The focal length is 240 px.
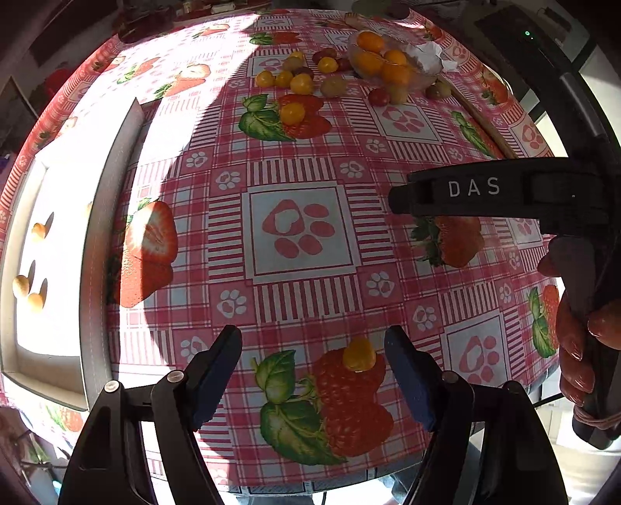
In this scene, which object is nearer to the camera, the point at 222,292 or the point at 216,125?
the point at 222,292

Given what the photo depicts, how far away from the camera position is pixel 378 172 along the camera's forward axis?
0.182m

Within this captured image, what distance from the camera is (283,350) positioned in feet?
0.453

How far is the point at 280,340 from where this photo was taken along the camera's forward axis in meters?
0.140

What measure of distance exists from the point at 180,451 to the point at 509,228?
11.55 inches

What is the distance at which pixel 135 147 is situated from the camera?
0.172 meters

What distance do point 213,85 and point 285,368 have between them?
298 mm

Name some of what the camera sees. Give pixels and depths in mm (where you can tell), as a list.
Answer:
- white tray [95,249]
- yellow cherry tomato [359,356]: 130 mm
- red strawberry-print cloth [303,233]: 161 mm

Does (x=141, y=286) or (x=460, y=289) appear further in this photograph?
(x=460, y=289)

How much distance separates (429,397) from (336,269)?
10.3 centimetres

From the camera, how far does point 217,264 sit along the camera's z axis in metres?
0.149

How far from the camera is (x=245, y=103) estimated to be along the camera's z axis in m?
0.196

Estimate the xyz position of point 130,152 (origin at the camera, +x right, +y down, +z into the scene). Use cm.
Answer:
(-17.9, -11.1, 16.5)

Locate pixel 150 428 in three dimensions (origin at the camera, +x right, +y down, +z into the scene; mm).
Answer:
(-114, 114, 109)

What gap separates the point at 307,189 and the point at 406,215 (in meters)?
0.079

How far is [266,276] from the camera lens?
15.0 cm

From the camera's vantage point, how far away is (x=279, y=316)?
14.4 centimetres

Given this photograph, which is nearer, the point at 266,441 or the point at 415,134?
the point at 266,441
